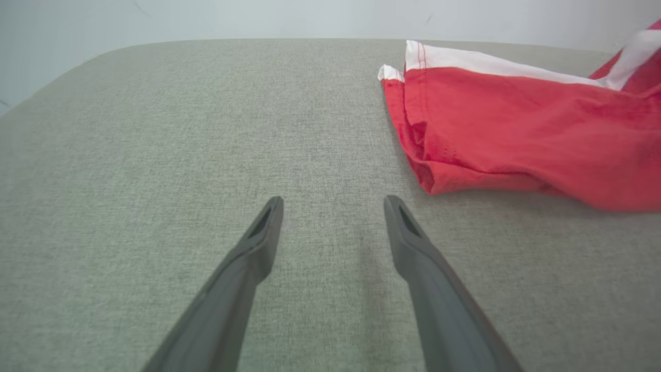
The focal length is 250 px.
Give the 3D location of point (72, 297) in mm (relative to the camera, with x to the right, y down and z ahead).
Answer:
(-133, 52, 121)

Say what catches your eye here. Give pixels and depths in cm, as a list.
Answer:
- garment [516, 140]: 17.8 cm

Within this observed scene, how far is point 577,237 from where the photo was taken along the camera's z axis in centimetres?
14.7

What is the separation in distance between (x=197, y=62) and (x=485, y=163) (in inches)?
12.50

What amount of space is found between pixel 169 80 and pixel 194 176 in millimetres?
157

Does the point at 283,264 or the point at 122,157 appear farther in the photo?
the point at 122,157

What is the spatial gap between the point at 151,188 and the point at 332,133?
0.430 ft

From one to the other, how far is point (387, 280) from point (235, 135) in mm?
151

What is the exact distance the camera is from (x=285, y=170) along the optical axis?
0.171 metres

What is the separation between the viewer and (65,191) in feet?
0.522

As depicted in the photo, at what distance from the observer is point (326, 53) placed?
0.972ft

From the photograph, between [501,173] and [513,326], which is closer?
[513,326]

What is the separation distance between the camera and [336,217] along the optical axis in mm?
151

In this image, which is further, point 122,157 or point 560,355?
point 122,157

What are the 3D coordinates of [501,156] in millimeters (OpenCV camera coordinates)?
(116, -28, 167)

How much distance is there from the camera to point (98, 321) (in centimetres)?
11.5

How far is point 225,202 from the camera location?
6.14 inches

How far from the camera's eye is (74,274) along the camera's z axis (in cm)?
12.8
